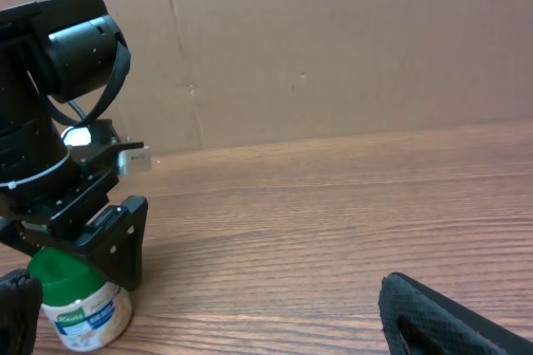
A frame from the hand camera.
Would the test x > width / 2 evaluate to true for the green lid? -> no
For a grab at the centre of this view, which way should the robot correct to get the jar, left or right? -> left
